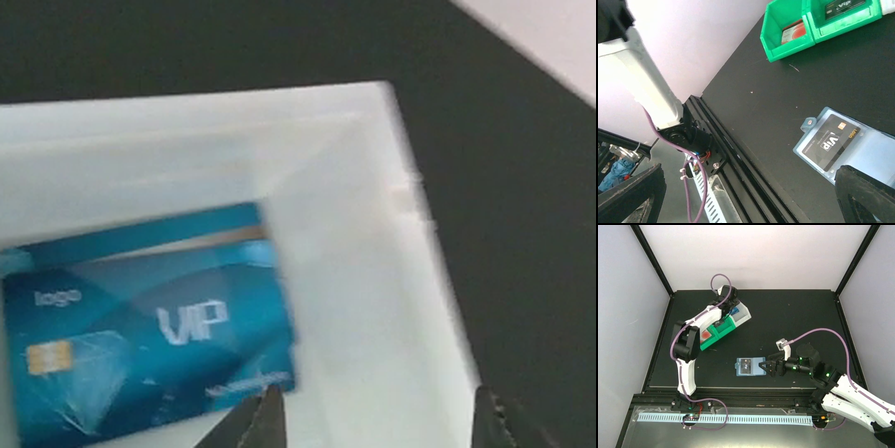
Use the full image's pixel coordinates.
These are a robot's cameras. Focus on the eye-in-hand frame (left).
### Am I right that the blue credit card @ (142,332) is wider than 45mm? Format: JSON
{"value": true}

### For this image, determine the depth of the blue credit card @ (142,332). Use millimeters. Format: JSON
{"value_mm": 203}

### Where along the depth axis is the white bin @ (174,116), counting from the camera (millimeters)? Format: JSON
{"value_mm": 152}

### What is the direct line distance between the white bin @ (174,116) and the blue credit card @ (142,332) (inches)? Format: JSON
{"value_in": 3.3}

